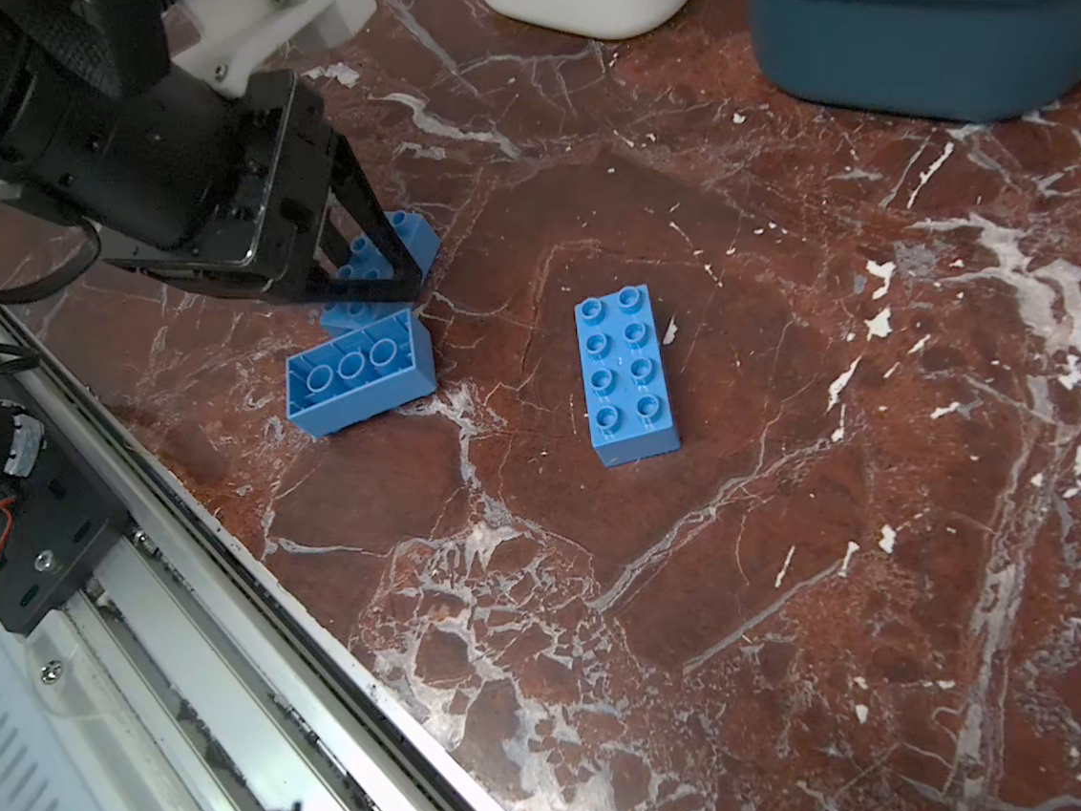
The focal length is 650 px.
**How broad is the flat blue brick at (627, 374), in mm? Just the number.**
32

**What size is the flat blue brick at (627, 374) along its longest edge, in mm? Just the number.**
67

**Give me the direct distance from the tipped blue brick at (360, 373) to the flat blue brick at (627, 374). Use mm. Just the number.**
123

